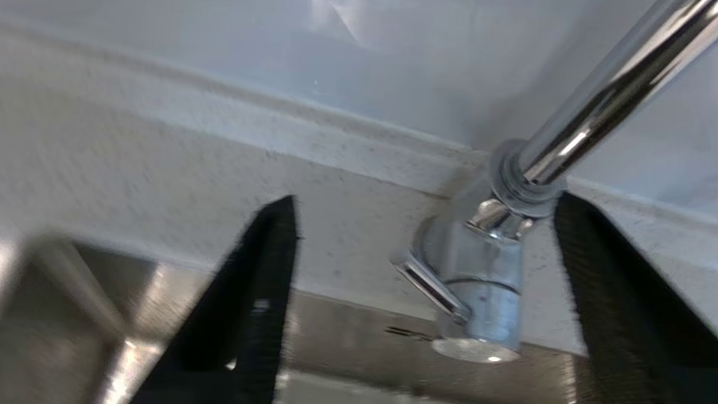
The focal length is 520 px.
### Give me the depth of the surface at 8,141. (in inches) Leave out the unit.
13.3

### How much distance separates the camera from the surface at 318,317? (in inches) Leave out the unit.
15.4

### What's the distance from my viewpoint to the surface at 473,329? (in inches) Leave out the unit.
10.5

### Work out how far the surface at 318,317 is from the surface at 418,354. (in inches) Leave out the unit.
4.0

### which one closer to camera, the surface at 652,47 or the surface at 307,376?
surface at 652,47

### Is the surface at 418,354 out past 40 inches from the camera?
no

